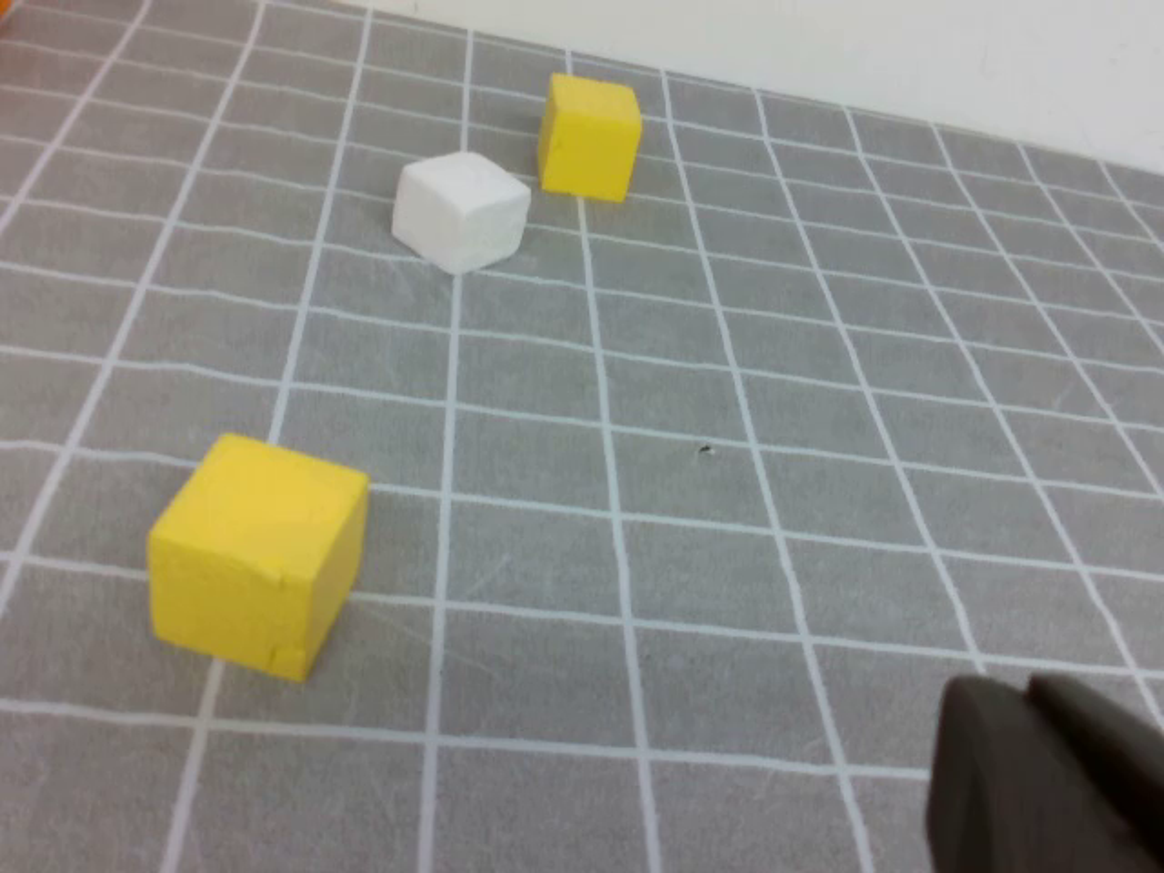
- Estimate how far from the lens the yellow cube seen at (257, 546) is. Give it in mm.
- Maybe 228 millimeters.
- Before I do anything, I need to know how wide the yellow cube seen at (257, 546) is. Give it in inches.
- Something like 1.9 inches.
